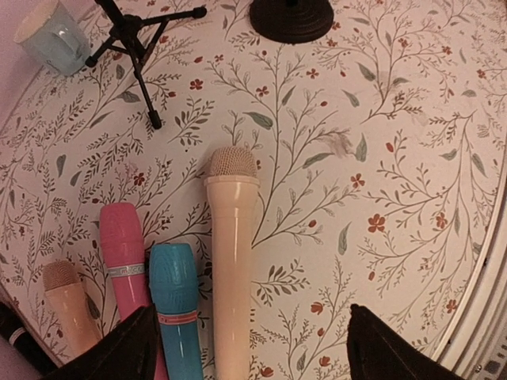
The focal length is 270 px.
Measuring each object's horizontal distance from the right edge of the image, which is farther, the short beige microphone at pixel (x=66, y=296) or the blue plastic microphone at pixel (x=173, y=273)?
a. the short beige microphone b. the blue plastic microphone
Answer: a
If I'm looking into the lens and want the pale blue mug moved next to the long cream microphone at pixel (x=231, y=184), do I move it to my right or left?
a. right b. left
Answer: b
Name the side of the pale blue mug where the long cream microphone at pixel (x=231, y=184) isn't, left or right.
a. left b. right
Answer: a
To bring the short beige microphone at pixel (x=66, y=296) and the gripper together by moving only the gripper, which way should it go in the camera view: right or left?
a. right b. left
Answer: b
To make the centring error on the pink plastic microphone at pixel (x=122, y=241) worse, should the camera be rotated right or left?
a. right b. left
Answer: a
